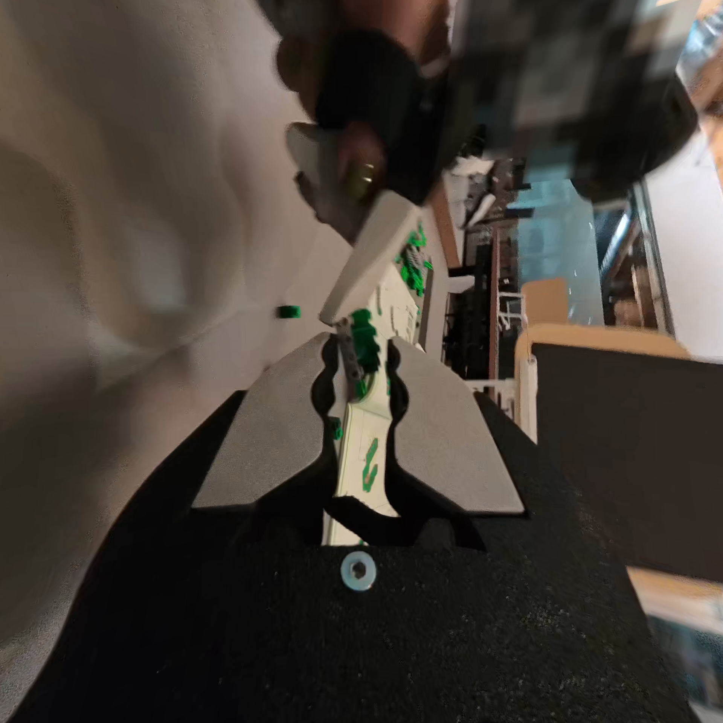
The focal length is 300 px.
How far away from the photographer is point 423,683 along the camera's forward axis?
0.127 feet

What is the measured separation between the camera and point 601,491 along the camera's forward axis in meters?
0.388

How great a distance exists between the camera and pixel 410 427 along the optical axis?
0.081 meters

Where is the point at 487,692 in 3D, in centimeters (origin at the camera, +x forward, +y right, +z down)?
(3.8, 1.6, 4.2)

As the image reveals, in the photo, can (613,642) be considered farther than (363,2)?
No

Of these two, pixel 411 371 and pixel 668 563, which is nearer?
pixel 411 371

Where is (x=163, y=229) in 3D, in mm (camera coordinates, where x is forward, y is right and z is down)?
(131, -85, -57)

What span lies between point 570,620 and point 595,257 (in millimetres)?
5198

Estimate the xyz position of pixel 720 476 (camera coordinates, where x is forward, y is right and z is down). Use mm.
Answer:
(379, 448, 144)

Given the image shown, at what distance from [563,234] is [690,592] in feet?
16.847

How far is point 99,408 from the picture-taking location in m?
0.112

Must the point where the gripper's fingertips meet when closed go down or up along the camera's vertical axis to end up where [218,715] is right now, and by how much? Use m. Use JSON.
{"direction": "down", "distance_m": 0.052}

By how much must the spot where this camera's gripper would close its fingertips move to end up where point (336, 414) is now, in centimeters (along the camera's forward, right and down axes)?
(12.3, -2.2, 5.6)

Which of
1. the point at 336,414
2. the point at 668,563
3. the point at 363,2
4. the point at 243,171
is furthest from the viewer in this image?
the point at 668,563

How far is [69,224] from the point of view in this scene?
0.103m

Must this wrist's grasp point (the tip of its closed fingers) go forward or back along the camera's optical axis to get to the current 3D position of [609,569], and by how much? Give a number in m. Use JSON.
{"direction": "back", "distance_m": 0.090}

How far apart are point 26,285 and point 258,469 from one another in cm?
9.6

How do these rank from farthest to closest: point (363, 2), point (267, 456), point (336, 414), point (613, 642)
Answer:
point (336, 414), point (363, 2), point (267, 456), point (613, 642)

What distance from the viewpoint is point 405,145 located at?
104mm

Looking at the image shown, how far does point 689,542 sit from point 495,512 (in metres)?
0.505

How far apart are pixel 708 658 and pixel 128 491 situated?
451.9 centimetres

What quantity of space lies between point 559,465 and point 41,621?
1.573ft

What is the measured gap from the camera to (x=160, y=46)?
0.419 feet

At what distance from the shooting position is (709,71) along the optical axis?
359.0 cm

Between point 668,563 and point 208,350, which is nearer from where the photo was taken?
point 208,350

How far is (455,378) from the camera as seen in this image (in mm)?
100

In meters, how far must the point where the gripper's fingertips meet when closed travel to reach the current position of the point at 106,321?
0.100
